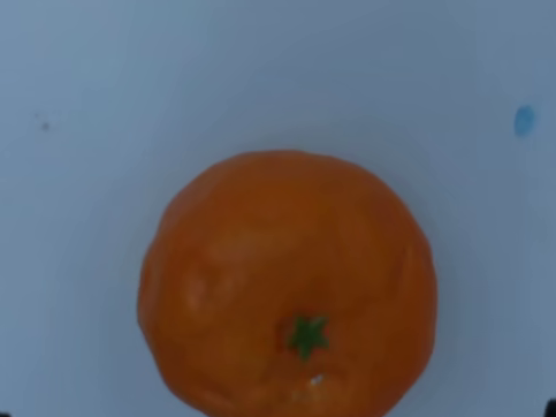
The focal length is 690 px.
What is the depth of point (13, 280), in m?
0.20
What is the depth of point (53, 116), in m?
0.19
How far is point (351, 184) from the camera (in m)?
0.17
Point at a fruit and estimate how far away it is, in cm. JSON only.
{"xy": [287, 295], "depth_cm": 16.0}
